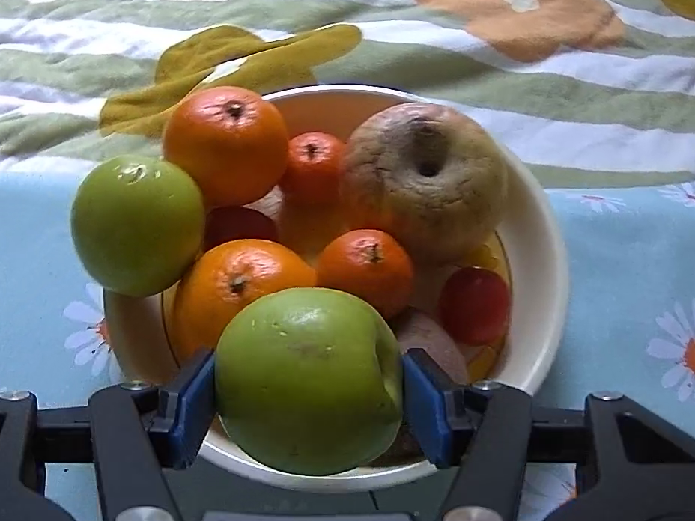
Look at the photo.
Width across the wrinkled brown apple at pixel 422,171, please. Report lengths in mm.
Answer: 70
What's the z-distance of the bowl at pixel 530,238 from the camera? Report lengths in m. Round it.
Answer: 0.24
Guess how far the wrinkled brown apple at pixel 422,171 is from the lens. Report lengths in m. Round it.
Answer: 0.22
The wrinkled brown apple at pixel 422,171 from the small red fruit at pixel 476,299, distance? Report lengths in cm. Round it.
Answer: 6
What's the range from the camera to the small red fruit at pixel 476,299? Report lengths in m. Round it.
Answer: 0.22
